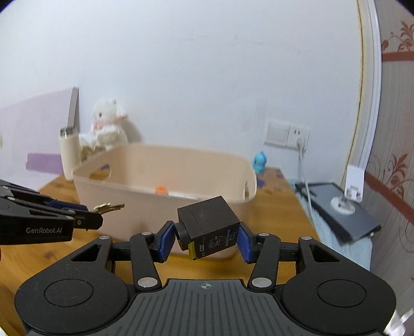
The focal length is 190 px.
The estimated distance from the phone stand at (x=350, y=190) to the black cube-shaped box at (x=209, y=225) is 0.553m.
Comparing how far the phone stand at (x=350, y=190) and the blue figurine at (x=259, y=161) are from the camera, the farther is the blue figurine.
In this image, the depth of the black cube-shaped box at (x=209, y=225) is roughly 0.124m.
